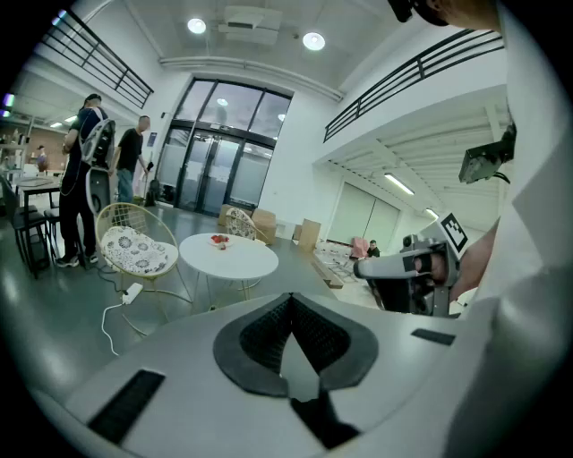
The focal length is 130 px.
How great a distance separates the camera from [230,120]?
10.431 feet

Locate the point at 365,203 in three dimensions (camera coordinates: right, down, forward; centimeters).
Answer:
(278.9, -96.6, 451.9)

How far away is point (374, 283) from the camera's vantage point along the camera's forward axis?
0.17m

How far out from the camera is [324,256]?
395.0cm

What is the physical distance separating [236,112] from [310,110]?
2210 millimetres

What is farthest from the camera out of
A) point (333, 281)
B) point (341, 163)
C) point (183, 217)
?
point (341, 163)

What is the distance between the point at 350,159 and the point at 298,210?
2.01m

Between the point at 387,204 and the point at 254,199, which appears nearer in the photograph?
the point at 254,199

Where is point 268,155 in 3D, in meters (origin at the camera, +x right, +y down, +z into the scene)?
(-0.618, -2.195, 3.649)

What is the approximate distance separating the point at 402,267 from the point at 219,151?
460.9 centimetres

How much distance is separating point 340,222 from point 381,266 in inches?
182.78

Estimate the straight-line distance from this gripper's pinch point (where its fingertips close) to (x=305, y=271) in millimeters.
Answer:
2284

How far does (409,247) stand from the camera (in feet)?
0.61

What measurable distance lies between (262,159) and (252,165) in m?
0.33

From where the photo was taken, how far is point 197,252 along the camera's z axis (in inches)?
20.05

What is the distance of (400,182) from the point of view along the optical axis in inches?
97.07

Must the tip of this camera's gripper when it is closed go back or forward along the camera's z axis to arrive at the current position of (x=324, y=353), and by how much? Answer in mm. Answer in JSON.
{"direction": "back", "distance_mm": 44}

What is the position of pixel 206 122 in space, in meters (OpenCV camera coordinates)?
(-2.483, -3.242, 3.043)

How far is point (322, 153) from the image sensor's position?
3331 mm

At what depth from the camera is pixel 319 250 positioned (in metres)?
4.23

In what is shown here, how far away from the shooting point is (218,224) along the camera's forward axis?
3399mm

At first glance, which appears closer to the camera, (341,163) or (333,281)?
(333,281)

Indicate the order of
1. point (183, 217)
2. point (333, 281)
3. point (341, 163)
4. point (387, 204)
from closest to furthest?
point (333, 281), point (183, 217), point (341, 163), point (387, 204)

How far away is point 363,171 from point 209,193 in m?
4.67

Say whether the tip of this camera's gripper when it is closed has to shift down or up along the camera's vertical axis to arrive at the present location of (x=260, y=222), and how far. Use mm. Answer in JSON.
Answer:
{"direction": "up", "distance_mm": 215}

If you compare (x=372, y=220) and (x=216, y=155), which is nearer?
(x=216, y=155)

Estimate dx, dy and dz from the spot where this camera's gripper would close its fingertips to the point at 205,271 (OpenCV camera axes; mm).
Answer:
(-301, 93, 310)
